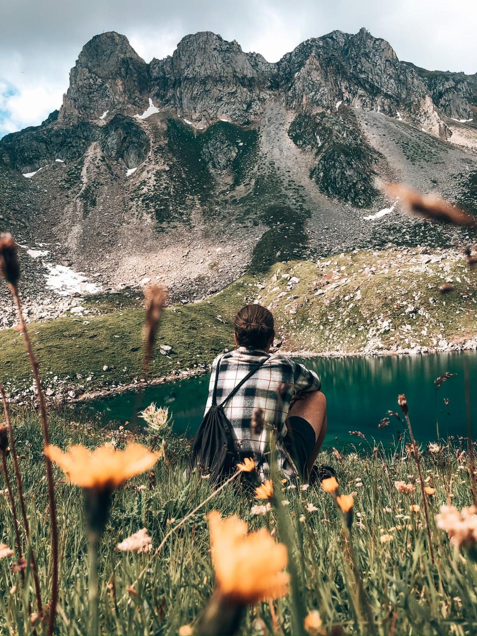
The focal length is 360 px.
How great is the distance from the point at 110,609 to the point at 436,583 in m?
1.04

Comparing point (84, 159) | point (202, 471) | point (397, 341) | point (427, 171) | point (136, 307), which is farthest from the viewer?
point (84, 159)

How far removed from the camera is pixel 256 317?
12.3 feet

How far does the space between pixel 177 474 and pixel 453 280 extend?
3567 cm

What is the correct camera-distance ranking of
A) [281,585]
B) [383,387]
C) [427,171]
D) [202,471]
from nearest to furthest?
[281,585]
[202,471]
[383,387]
[427,171]

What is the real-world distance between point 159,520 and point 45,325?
3139 centimetres

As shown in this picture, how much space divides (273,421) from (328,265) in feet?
141

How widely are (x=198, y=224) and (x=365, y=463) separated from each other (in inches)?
2496

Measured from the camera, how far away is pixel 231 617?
312mm

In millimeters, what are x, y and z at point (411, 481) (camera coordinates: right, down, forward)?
(1254, 1187, 2605)

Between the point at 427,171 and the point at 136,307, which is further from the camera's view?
the point at 427,171

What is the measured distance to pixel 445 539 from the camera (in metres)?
1.39

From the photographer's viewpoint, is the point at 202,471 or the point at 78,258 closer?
the point at 202,471

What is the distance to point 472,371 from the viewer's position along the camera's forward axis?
2112cm

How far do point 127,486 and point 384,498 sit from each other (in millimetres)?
1704

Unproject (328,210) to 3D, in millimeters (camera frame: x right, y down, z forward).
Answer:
(15261, -18405, 61219)

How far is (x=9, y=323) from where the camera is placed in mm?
38281

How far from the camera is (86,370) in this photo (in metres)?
24.4

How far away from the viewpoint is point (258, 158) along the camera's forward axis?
76000mm

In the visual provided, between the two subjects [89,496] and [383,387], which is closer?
[89,496]

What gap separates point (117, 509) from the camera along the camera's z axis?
2.22m

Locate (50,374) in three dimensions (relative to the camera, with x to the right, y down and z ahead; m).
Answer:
(-12.08, 3.63, 23.06)

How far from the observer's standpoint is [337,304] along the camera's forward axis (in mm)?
36844
